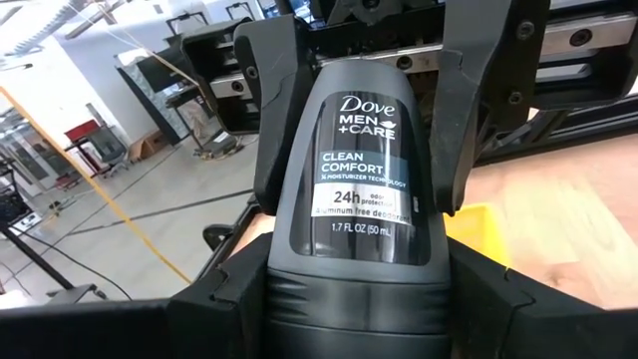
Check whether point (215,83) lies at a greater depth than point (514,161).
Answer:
no
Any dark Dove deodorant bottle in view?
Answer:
yes
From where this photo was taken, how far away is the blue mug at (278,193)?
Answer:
no blue mug visible
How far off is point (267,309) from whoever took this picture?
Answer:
0.078m
